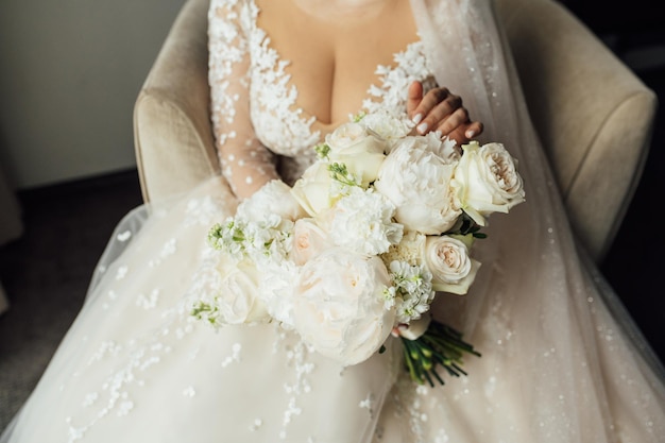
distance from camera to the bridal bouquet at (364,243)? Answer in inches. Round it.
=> The bridal bouquet at (364,243) appears at a camera distance of 34 inches.
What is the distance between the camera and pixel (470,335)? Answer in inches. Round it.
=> From where the picture was taken, pixel (470,335) is about 45 inches away.
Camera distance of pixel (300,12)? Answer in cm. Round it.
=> The z-distance from the camera to pixel (300,12) is 122 centimetres.
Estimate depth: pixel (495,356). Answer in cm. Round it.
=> The distance from the camera to pixel (495,356) is 112 centimetres.
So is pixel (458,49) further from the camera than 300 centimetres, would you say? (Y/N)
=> N
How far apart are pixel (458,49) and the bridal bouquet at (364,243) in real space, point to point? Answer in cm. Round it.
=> Pixel (458,49) and the bridal bouquet at (364,243) are 38 centimetres apart.
